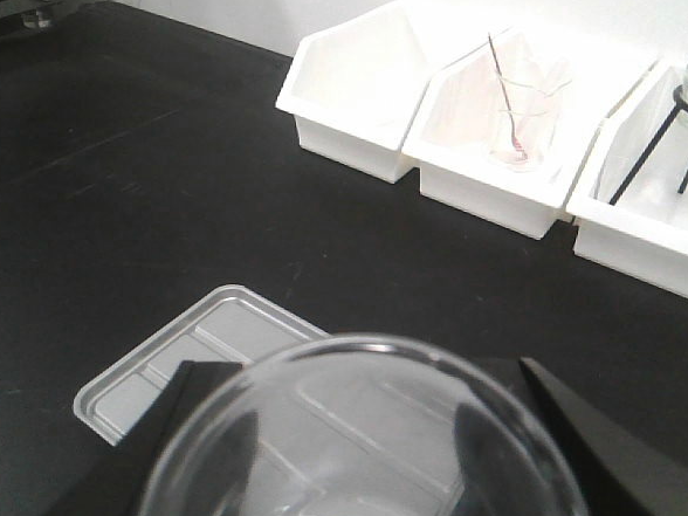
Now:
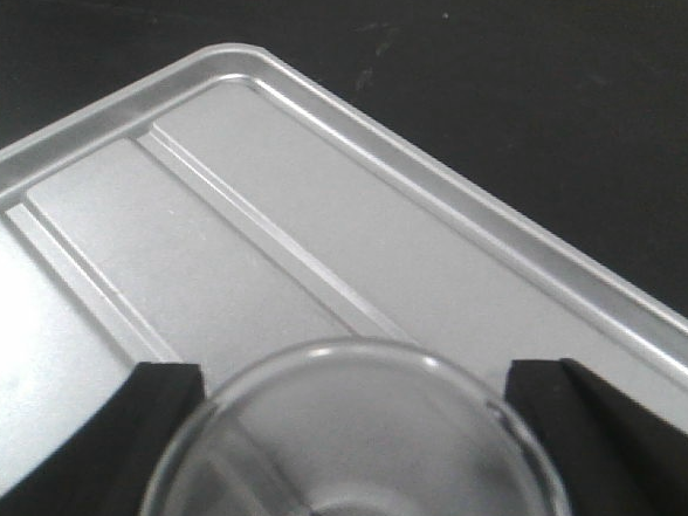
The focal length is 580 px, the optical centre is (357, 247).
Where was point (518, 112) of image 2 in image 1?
[359, 303]
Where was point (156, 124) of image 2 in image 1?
[197, 326]
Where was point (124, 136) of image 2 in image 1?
[184, 333]
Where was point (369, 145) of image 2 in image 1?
[294, 326]
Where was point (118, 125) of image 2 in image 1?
[181, 329]
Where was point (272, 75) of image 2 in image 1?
[248, 297]
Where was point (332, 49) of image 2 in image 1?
[273, 279]
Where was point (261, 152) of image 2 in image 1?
[247, 334]
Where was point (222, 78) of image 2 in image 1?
[224, 300]
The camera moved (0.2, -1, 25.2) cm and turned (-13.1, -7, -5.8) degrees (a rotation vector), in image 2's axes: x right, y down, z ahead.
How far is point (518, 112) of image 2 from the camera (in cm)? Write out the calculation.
Same point in image 1: (359, 303)
Lens distortion: small
Corrected for the turn = (359, 303) rotated by (13.1, 7, 5.8) degrees = (432, 173)
Parallax in x = 432 − 518 = -86 px
Pixels from centre = 432 − 357 = 75 px
Depth = (focal length × move right − pixels from centre × move ahead) / parallax = (580 × 0.2 − 75 × 25.2) / (-86) = (116 − 1890) / (-86) = -1774 / (-86) = 20.6 cm
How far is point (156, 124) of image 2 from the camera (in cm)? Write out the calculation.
Same point in image 1: (197, 326)
Lens distortion: small
Corrected for the turn = (197, 326) rotated by (13.1, 7, 5.8) degrees = (271, 180)
Parallax in x = 271 − 156 = 115 px
Pixels from centre = 271 − 357 = -86 px
Depth = (focal length × move right − pixels from centre × move ahead) / parallax = (580 × 0.2 − (-86) × 25.2) / 115 = (116 − (-2167.2)) / 115 = 2283.2 / 115 = 19.9 cm
